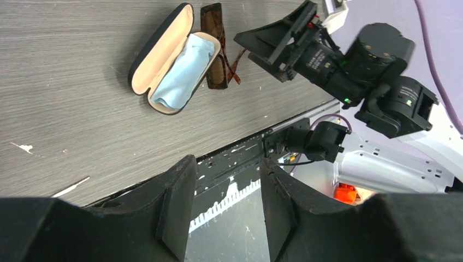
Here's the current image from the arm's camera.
What forward distance along the gripper's axis separates the fingertips from the light blue cloth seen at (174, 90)? Tell me briefly.
8.1 inches ahead.
Would moving the gripper 4 inches in its pointing direction leave it still before the case lid? Write 1 for yes and 0 for no.
1
Left of the end effector or right of it, where's the case lid? Tell me briefly.
For the case lid, it's left.
Relative to where the hand is now, is the light blue cloth left or right? Tell me briefly.
Left, I think.
